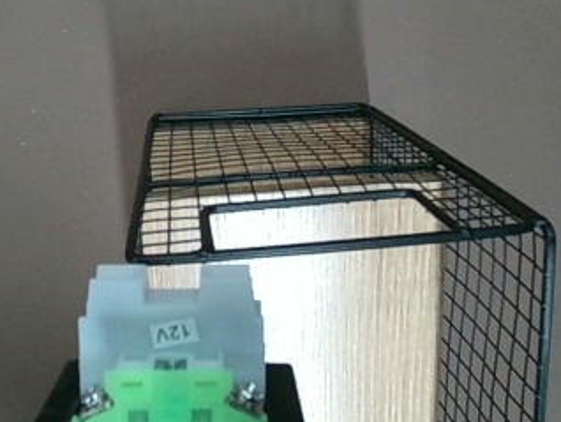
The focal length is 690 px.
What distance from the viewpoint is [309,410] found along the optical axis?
38.1 cm

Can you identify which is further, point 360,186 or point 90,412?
point 360,186

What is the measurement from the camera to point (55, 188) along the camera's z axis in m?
0.479

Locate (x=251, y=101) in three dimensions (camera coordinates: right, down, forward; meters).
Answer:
(-0.021, -0.078, 0.482)

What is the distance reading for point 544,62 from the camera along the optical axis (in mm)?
506

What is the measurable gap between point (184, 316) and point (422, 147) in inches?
10.43

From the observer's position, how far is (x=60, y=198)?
18.99 inches

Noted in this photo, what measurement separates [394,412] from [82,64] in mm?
296

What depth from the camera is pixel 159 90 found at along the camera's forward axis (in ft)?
1.539

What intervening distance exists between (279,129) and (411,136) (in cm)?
10.4

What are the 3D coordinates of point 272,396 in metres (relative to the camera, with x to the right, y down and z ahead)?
(-0.002, 0.038, 0.144)

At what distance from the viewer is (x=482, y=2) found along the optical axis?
48.4cm

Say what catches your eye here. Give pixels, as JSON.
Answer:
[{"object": "basket", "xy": [489, 334]}]

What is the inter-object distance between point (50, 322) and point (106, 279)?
40.5 cm

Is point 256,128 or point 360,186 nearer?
point 360,186

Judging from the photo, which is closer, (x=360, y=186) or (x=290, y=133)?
(x=360, y=186)

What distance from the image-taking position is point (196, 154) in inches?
15.24

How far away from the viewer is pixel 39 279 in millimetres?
499
